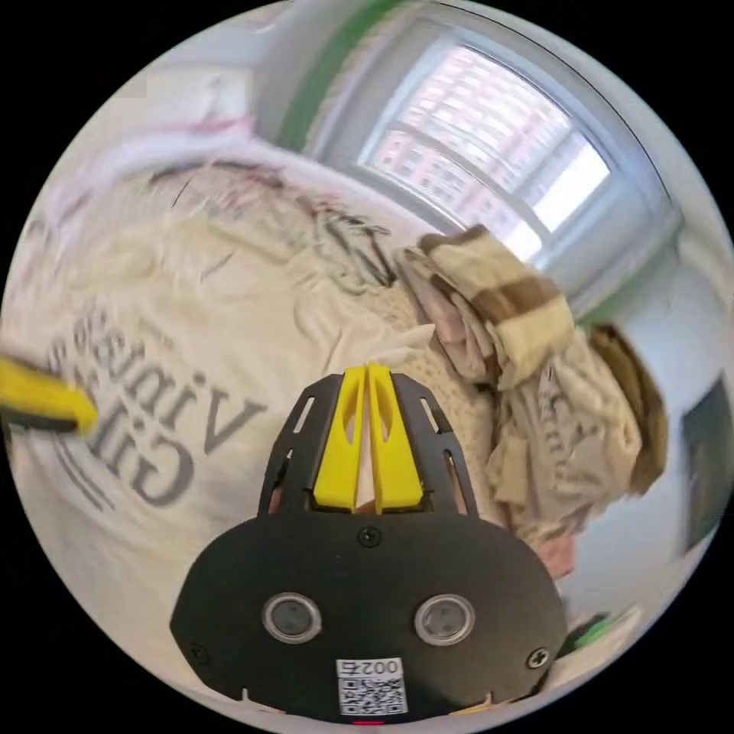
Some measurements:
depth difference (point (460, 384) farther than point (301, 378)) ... 14.9 cm
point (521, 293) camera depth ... 32.8 cm
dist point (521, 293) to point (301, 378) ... 40.6 cm
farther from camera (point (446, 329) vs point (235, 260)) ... Point (446, 329)
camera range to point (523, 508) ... 26.7 cm
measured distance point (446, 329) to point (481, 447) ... 22.9 cm
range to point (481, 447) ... 35.2 cm
